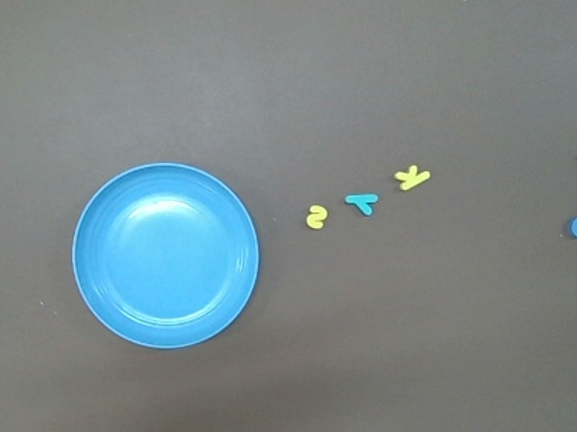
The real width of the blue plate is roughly 7.8 inches.
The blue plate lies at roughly 23.6 inches from the camera.
